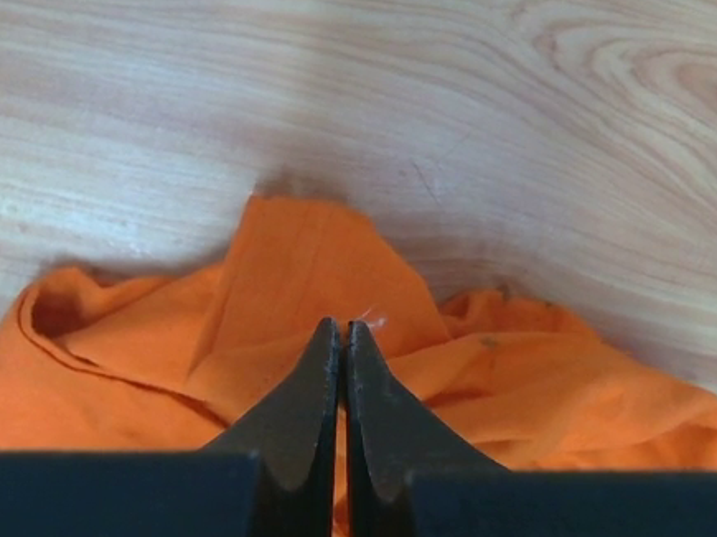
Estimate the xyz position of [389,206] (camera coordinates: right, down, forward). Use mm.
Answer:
(11, -23, 237)

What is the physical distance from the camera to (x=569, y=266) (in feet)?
0.840

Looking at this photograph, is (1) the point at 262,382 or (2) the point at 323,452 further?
(1) the point at 262,382

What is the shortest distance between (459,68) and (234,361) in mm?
126

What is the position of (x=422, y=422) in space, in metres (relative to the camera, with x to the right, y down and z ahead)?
(0.009, 0.021, 0.090)

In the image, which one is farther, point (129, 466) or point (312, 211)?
point (312, 211)

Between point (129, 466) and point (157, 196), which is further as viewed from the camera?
point (157, 196)

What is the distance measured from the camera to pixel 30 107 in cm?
20.8

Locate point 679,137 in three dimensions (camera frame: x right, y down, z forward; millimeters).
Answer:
(122, -50, 244)

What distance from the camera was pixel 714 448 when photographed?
268mm

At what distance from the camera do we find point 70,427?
22.4 cm

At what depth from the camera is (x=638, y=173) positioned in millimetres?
246

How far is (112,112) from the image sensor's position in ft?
0.695

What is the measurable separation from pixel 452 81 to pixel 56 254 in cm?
15.3

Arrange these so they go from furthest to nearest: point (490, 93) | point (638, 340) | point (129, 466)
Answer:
point (638, 340) > point (490, 93) > point (129, 466)

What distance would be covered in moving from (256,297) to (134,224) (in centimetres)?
5.3

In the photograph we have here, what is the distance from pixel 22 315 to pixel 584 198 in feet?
0.675

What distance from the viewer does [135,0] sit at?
0.659 ft

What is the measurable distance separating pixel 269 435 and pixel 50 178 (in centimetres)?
17.1

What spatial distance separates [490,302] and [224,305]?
0.334 feet

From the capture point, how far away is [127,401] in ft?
0.724

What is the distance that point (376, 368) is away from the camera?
0.114m

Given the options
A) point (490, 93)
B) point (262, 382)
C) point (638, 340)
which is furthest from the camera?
point (638, 340)
